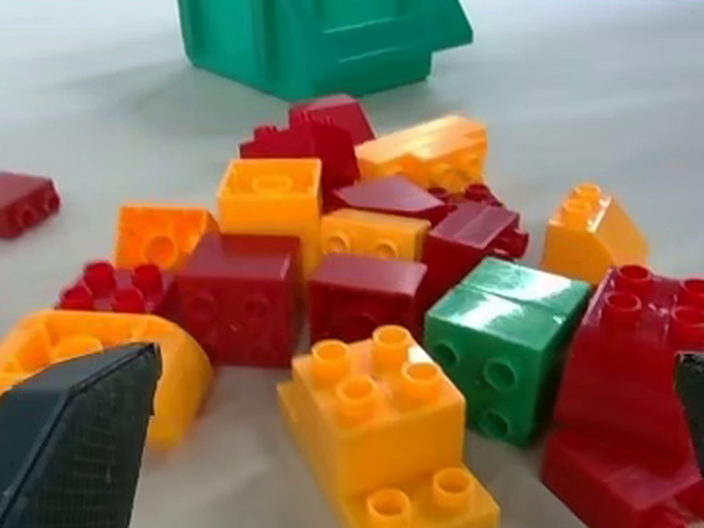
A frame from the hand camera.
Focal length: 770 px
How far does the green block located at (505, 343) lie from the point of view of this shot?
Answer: 17.7 cm.
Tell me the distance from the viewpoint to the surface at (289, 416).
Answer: 19.6 cm.
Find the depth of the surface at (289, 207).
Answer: 22.6 cm.
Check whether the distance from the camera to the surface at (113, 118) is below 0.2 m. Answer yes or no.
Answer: No.
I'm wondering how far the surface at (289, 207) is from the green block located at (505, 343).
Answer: 8.0 cm.
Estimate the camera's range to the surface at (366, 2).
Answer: 51.0 cm.
